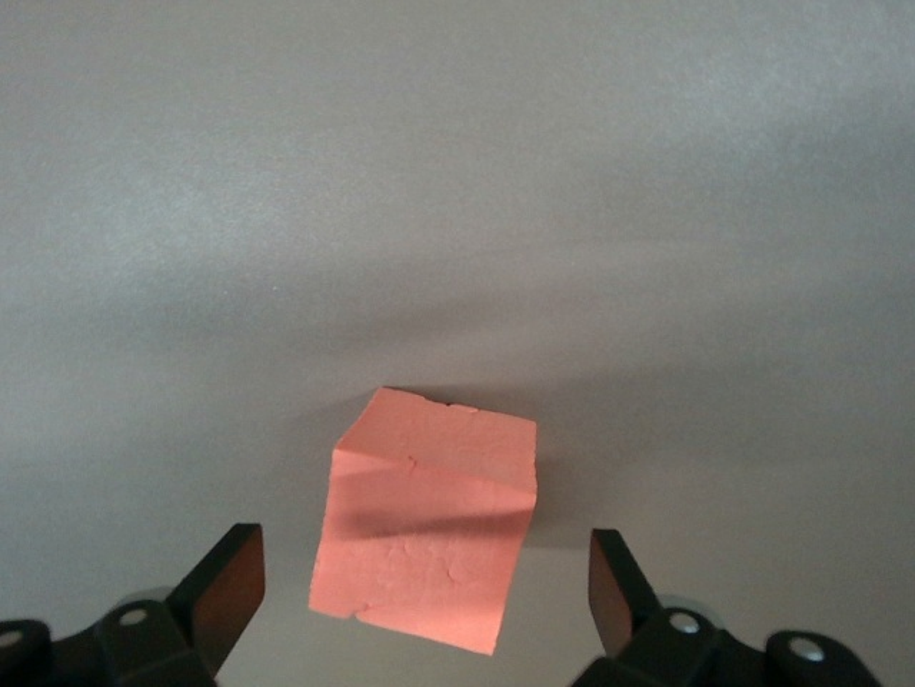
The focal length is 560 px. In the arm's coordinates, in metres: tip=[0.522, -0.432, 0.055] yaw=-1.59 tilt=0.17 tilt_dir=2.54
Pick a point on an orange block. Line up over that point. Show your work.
Orange block: at (428, 523)
Going straight down, the gripper lands at: (429, 549)
Error right in the image ≈ 0.000 m
Error up in the image ≈ 0.009 m
Image right, in the arm's axes = (cos(yaw), sin(yaw)) = (cos(-1.59), sin(-1.59)) = (-0.019, -1.000)
Image up, in the arm's axes = (-sin(yaw), cos(yaw)) = (1.000, -0.019)
Move = error right · image right + error up · image up = 0.000 · (-0.019, -1.000) + 0.009 · (1.000, -0.019) = (0.009, 0.000) m
Goal = tip + move = (0.522, -0.432) + (0.009, 0.000) = (0.531, -0.432) m
Length of the move = √(0.009² + 0.000²) = 0.009 m
Already lined up (within 0.02 m)? 0.009 < 0.02, so yes
